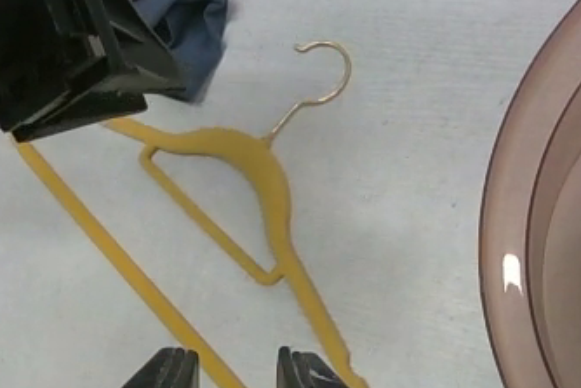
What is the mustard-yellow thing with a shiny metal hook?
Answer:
A clothes hanger
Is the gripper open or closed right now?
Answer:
The gripper is open.
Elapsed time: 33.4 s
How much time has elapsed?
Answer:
33.4 s
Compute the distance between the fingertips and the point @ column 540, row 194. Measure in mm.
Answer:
The separation between the fingertips and the point @ column 540, row 194 measures 211 millimetres.
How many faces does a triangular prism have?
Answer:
Five faces
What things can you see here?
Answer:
A mustard-yellow hanger, a brownish-pink round dish or basin, some dark blue cloth, a black object and black gripper tips on a pale surface.
